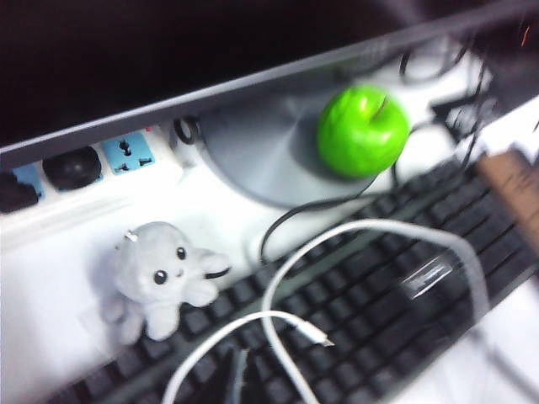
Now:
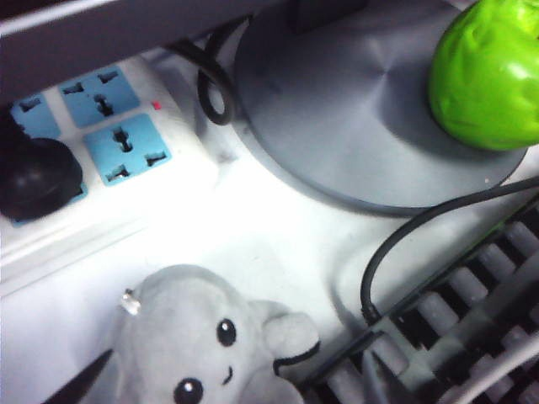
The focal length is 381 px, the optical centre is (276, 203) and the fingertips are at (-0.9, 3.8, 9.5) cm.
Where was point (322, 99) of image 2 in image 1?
[253, 133]
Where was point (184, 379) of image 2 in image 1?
[158, 270]
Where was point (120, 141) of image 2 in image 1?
[124, 149]
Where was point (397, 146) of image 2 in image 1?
[296, 168]
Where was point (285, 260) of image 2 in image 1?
[219, 230]
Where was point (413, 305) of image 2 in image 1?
[288, 256]
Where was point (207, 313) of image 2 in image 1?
[172, 242]
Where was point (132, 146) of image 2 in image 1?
[131, 152]
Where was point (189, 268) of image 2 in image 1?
[164, 222]
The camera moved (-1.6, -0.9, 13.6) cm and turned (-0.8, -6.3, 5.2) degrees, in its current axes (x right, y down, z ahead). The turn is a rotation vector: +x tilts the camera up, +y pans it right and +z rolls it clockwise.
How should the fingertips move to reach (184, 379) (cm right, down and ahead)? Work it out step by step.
In image 1: (158, 270)
Lens distortion: small
Corrected for the turn = (158, 270) rotated by (0.8, 6.3, -5.2) degrees = (209, 271)
Shift in y = 271 - 379 = -108 px
Pixels from centre = 271 - 203 = 68 px
Depth = (focal length × move down - pixels from centre × move ahead) / shift = (381 × (-0.9) - 68 × 13.6) / (-108) = (-342.9 - 924.8) / (-108) = -1267.7 / (-108) = 11.7 cm
Right of the camera = (x - centre x) × depth / focal length = (184 - 276) × 11.7 / 381 = -2.8 cm
Down from the camera = (y - centre y) × depth / focal length = (379 - 203) × 11.7 / 381 = 5.4 cm
From the fingertips = (right, down, depth) - fingertips = (-2.8, 5.4, 11.7) - (-0.9, 3.8, 9.5) = (-1.9, 1.6, 2.2) cm
Between the fingers? no
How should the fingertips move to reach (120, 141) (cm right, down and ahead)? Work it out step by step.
In image 1: (124, 149)
Lens distortion: small
Corrected for the turn = (124, 149) rotated by (0.8, 6.3, -5.2) degrees = (166, 157)
Shift in x = 166 - 120 = 46 px
Pixels from centre = 166 - 276 = -110 px
Depth = (focal length × move right - pixels from centre × move ahead) / shift = (381 × (-1.6) - (-110) × 13.6) / 46 = (-609.6 - (-1496)) / 46 = 886.4 / 46 = 19.3 cm
Right of the camera = (x - centre x) × depth / focal length = (120 - 276) × 19.3 / 381 = -7.9 cm
Down from the camera = (y - centre y) × depth / focal length = (141 - 203) × 19.3 / 381 = -3.1 cm
From the fingertips = (right, down, depth) - fingertips = (-7.9, -3.1, 19.3) - (-0.9, 3.8, 9.5) = (-7.0, -6.9, 9.8) cm
Between the fingers? no
